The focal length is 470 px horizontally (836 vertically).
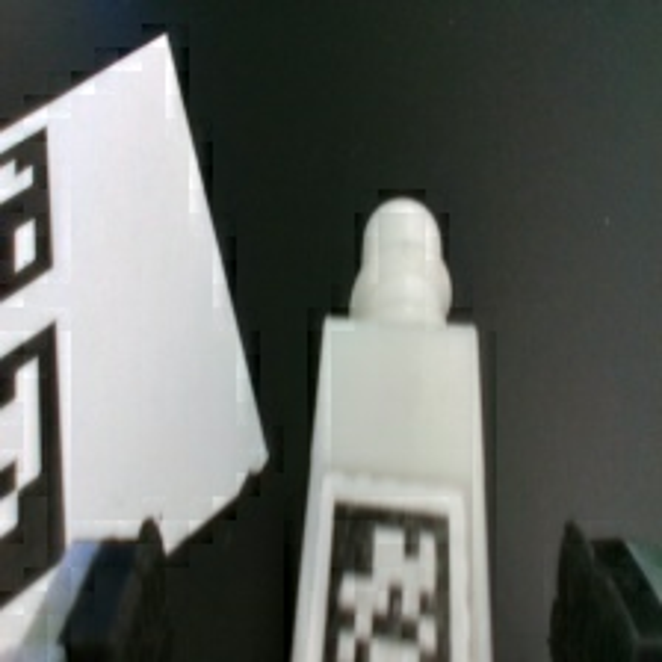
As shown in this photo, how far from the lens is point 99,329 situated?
0.14m

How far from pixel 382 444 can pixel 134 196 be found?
0.383ft

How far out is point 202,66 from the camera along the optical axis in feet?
0.62

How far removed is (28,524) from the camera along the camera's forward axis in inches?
4.73

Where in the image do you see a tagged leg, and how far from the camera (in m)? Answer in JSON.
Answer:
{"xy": [391, 444], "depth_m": 0.085}

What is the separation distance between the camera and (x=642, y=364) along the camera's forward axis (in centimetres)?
12.0

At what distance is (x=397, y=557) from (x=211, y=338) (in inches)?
3.08

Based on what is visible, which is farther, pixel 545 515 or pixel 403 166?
pixel 403 166

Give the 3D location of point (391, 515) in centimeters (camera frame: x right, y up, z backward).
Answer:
(1.0, -1.8, -8.0)

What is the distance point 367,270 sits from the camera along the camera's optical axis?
11.3cm

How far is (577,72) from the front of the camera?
164 millimetres

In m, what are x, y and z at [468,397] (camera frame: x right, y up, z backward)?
(0.025, -0.007, -0.086)

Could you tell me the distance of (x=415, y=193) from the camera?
0.15 metres

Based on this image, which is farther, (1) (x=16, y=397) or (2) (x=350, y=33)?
(2) (x=350, y=33)

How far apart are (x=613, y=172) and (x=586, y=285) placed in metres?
0.03

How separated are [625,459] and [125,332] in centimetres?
13.6

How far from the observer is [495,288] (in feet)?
0.44
